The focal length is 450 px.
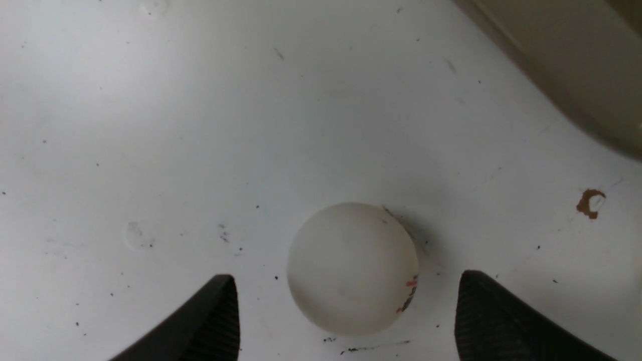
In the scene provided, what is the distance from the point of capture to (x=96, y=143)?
16.2 cm

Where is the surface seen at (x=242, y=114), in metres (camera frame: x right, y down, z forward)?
(-0.031, -0.026, 0.160)

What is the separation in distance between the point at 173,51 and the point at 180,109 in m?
0.020

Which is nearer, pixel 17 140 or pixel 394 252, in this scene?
pixel 394 252

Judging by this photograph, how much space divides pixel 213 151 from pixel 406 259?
7.8 centimetres

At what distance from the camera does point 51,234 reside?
165 millimetres

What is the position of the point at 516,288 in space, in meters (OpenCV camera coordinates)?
(0.065, 0.035, 0.160)

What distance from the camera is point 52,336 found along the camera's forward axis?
16.7 centimetres

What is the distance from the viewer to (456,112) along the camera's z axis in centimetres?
15.7

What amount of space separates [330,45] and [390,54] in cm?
2.1

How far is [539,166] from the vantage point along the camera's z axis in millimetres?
157

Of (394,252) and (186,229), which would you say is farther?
(186,229)

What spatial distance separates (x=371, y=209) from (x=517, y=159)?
57 millimetres

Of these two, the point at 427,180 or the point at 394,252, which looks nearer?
the point at 394,252

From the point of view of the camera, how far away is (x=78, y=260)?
16.5cm

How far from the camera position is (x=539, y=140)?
15.6 centimetres

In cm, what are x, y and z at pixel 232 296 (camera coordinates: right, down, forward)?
(-2.4, 2.6, 11.1)

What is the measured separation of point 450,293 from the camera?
0.161 metres

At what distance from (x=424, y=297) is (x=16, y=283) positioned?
0.148 metres

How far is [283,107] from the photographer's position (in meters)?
0.159

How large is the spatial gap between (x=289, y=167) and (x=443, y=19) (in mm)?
73
